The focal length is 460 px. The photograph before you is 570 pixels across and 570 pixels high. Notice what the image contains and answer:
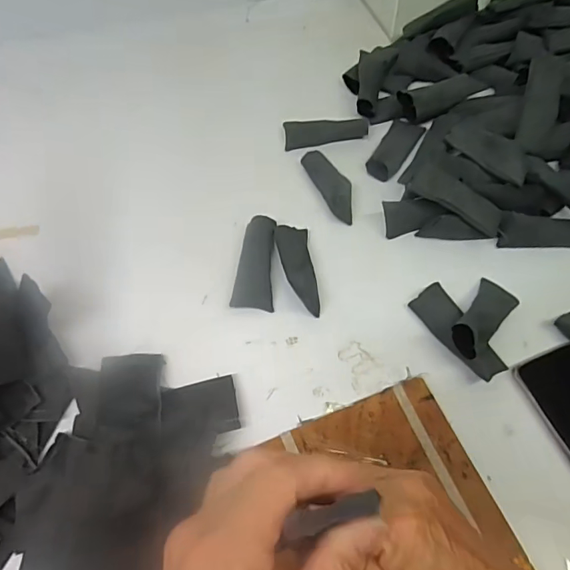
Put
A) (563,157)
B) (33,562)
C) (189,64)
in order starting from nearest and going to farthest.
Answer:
(33,562) → (563,157) → (189,64)

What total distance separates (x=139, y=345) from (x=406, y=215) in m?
0.31

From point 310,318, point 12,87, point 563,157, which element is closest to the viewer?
point 310,318

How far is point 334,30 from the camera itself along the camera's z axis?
0.72 metres

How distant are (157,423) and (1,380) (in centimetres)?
13.8

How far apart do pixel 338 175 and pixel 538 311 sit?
260 mm

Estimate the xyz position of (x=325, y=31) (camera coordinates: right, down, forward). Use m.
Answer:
(0.062, -0.388, 0.718)

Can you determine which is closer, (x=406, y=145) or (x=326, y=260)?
(x=326, y=260)

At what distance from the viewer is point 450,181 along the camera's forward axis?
0.49m

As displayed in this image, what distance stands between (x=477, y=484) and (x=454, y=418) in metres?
0.06

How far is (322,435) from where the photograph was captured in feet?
1.30

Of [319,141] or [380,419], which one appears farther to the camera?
[319,141]

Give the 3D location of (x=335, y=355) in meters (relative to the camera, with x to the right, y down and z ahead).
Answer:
(0.049, 0.068, 0.445)

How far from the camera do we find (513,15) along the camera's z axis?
0.64 m

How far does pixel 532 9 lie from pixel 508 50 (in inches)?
2.31

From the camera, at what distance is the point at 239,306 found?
0.47 m

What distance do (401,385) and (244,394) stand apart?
14.3 cm

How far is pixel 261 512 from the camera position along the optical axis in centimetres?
15.8

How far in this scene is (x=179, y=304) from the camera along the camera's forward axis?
18.81 inches

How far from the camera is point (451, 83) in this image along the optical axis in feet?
1.94

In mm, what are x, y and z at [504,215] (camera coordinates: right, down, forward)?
(230, -72, 482)

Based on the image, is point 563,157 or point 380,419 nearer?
point 380,419

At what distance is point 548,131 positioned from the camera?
1.759ft
